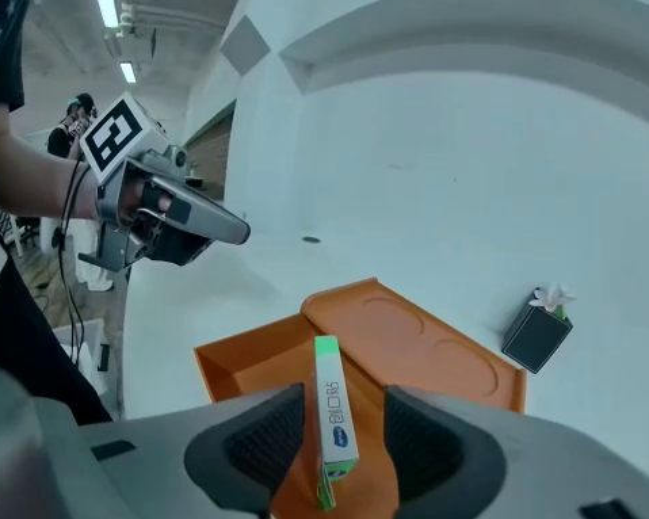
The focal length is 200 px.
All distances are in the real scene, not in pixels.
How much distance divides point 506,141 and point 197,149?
15.090ft

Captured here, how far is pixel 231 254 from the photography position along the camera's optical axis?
0.577 metres

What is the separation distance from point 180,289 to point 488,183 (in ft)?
2.562

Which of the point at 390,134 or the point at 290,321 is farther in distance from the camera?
the point at 390,134

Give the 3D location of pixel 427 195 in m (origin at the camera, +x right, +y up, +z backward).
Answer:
(0.309, 0.200, -0.571)

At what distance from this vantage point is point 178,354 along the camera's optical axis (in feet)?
0.810

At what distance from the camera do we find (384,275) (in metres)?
0.659

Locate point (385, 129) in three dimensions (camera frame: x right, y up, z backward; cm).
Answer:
(20.7, 46.7, -65.3)

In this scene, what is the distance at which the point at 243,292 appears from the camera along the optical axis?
0.423 meters

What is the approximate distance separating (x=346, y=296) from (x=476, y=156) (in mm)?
530

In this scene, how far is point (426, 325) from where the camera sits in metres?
0.283

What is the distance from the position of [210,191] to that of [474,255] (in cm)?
227.4

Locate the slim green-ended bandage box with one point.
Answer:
(333, 409)

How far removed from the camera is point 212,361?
206mm

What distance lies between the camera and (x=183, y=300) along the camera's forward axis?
1.168 ft

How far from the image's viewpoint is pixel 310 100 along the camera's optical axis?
0.939 meters

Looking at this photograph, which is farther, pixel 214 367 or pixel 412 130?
pixel 412 130
